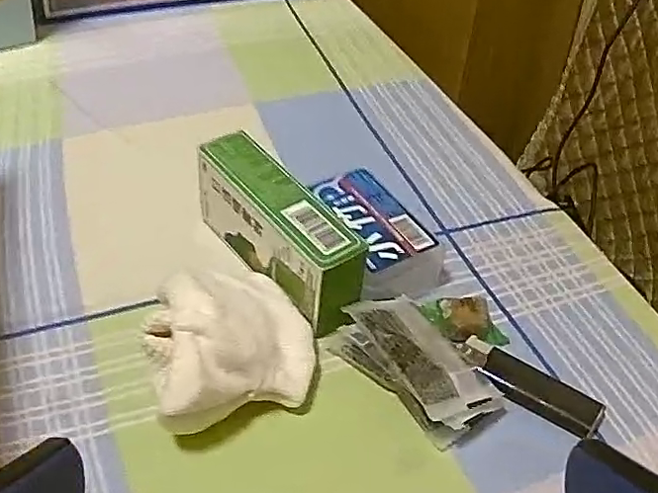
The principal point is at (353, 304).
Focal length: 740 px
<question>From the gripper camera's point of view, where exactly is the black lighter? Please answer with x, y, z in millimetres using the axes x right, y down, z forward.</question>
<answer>(109, 65, 357)</answer>
